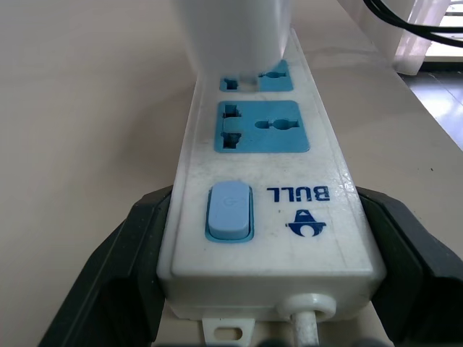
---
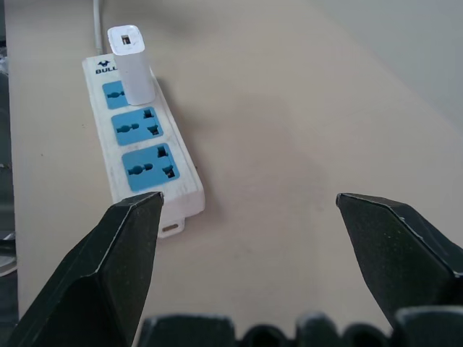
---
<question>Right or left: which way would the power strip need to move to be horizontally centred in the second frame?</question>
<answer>right</answer>
